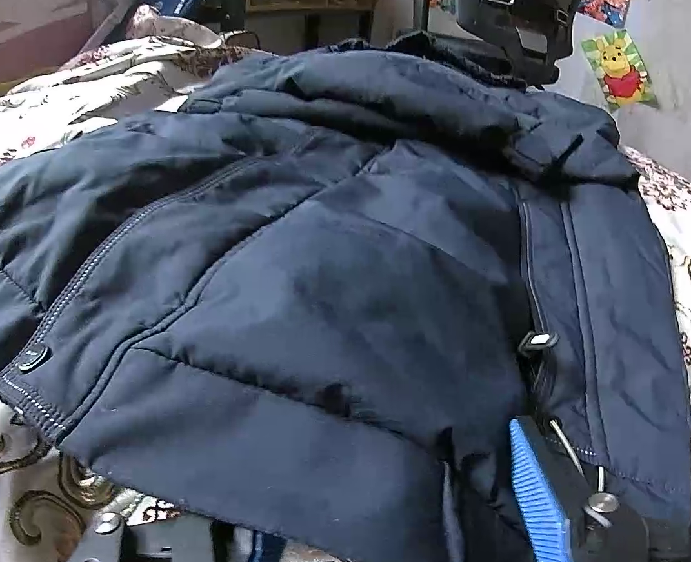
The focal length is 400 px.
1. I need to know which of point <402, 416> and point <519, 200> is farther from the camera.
point <519, 200>
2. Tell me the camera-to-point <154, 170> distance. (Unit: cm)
16.9cm
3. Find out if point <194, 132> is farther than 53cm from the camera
no
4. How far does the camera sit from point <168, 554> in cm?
6.0cm
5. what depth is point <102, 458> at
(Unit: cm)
8.1cm
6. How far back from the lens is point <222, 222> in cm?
15.1cm
